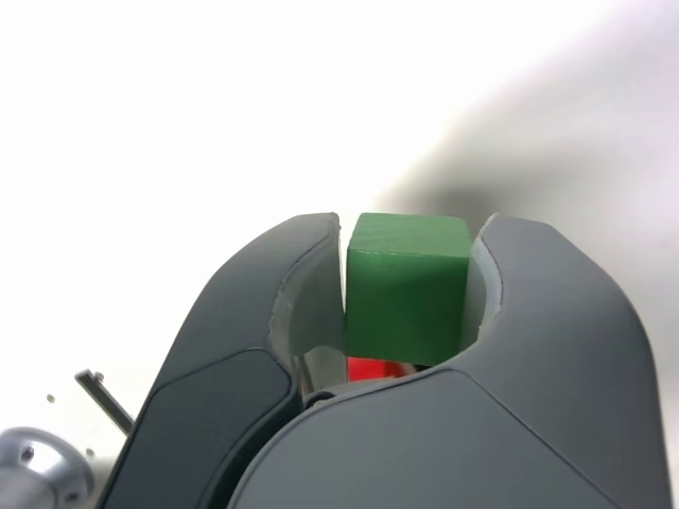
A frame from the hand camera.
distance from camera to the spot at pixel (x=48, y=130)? 27 centimetres
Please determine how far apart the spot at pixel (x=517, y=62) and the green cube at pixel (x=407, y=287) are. 16 centimetres
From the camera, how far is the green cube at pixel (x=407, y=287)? 12 centimetres
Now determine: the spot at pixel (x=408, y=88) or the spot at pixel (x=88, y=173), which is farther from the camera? the spot at pixel (x=88, y=173)
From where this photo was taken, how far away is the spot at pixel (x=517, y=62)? 21 centimetres
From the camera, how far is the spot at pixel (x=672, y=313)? 25 centimetres
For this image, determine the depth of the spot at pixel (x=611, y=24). 20 centimetres
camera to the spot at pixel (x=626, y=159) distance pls 22 centimetres
